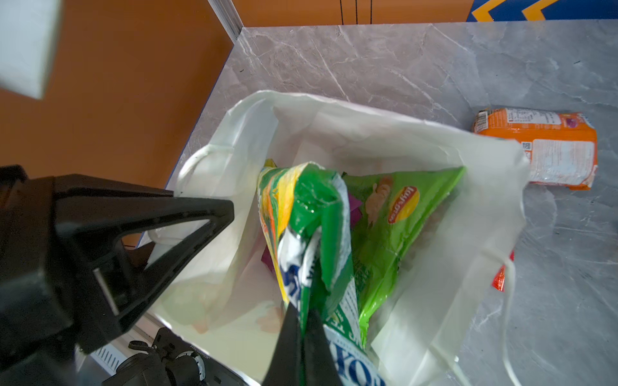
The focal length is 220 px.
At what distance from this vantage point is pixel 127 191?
4.36 inches

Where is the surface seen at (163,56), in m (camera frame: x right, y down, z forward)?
(-0.332, -0.293, 0.522)

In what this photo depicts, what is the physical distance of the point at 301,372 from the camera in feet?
0.20

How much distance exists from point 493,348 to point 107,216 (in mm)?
435

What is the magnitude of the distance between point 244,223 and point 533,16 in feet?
2.16

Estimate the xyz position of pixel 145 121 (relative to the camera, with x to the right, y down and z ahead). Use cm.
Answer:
(-37.1, -14.7, 51.7)

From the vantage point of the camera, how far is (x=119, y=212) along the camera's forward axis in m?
0.10

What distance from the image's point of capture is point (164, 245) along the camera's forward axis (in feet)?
0.42

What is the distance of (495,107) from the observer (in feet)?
1.26

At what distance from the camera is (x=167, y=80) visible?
54.1 cm

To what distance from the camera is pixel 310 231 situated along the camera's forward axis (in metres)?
0.08

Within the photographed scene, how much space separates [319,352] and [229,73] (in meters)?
0.68

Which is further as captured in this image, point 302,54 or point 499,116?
point 302,54

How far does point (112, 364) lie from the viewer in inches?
16.75

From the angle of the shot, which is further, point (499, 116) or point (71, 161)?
point (71, 161)

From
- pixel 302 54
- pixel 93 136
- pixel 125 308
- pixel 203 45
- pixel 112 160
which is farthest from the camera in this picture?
pixel 203 45

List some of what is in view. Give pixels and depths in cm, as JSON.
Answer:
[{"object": "green-yellow packet", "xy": [301, 206], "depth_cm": 8.1}]

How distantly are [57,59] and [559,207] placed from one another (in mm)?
831
